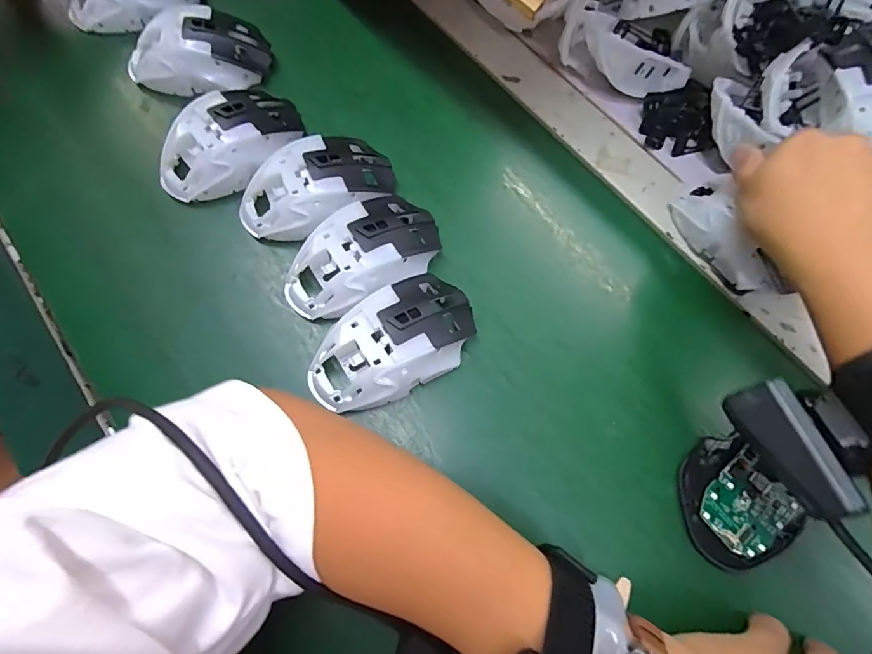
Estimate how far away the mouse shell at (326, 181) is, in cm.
31.1
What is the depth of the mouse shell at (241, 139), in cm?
32.0
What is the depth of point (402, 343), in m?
0.258
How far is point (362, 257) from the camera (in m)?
0.277
